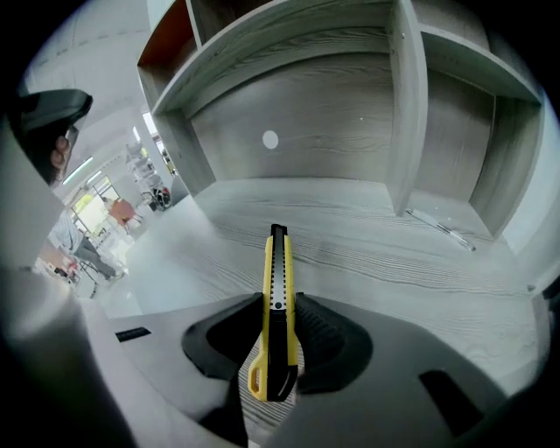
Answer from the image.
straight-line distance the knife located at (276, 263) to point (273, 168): 33.9 centimeters
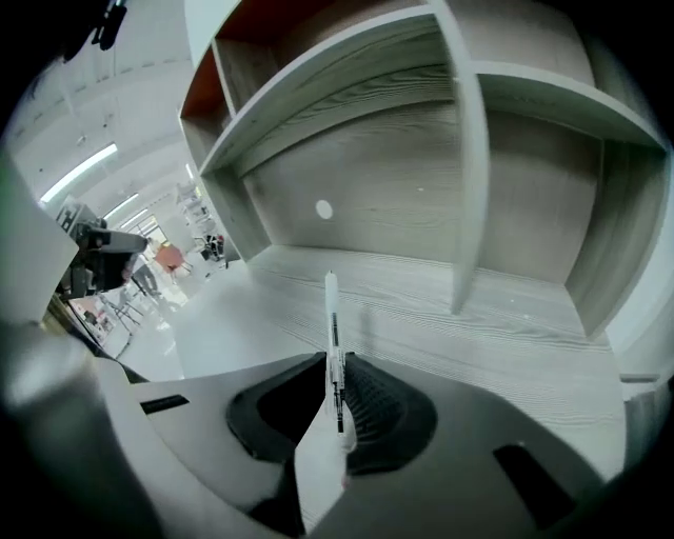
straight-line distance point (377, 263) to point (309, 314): 17.8 centimeters
